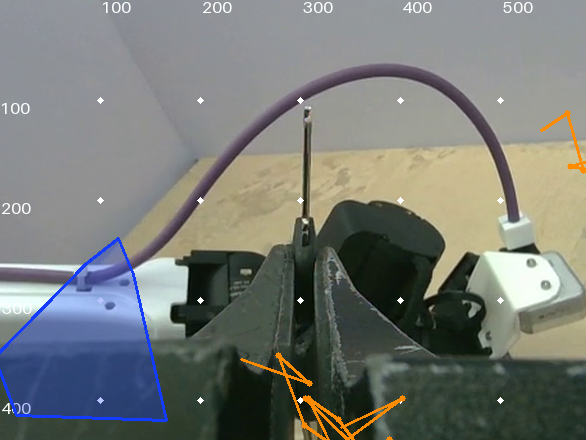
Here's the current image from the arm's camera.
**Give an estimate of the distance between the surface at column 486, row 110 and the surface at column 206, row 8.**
47.3 cm

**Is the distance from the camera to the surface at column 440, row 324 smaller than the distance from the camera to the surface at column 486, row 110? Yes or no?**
yes

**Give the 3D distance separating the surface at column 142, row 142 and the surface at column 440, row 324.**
81.6 cm

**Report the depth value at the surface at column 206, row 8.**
81.2 cm

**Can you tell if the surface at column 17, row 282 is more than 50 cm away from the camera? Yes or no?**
no

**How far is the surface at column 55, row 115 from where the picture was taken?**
87.4 cm

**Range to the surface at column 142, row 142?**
101.8 cm

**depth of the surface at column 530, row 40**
60.0 cm

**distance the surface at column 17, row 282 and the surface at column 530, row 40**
60.4 cm

